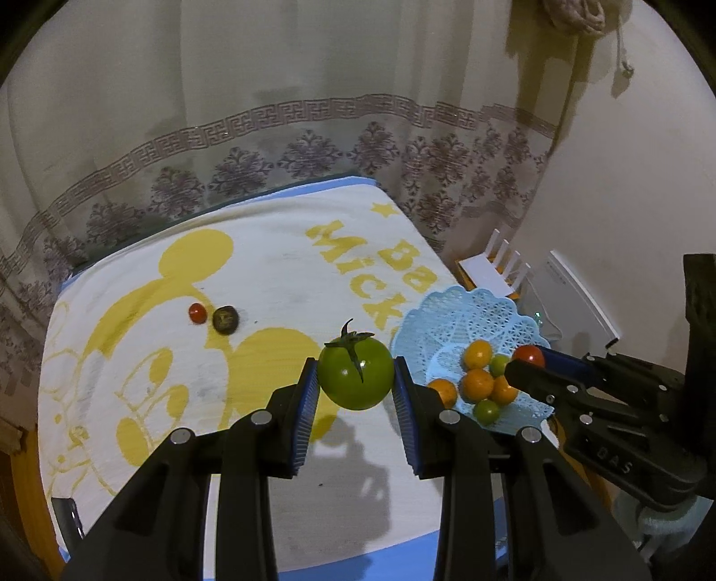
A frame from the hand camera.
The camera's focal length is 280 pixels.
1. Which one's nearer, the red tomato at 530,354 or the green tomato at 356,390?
green tomato
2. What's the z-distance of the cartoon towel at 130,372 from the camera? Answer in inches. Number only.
11.4
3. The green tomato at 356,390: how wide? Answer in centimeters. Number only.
3.3
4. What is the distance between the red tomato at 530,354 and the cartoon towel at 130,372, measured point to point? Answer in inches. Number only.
18.5
